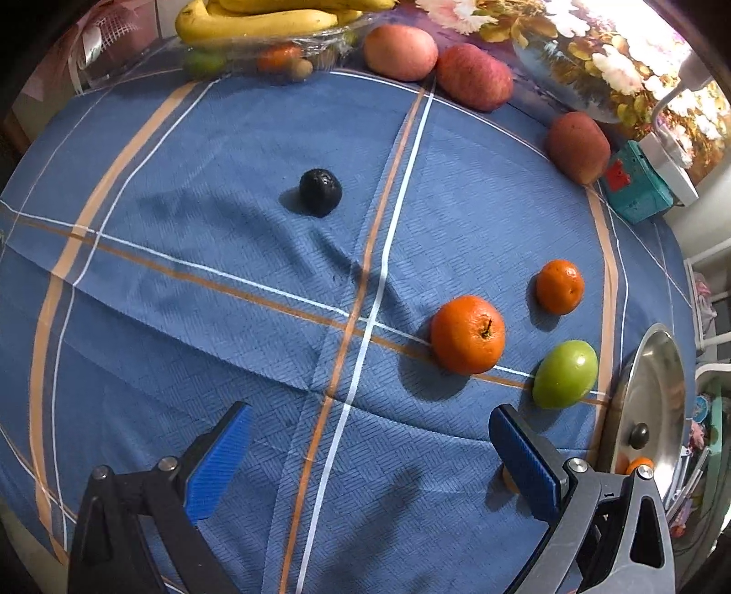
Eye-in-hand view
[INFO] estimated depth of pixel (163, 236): 131 millimetres.
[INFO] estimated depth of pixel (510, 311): 162 millimetres.
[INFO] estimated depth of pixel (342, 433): 130 millimetres.
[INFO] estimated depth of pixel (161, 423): 112 millimetres.
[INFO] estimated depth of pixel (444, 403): 142 millimetres.
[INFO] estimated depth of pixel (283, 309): 137 millimetres.
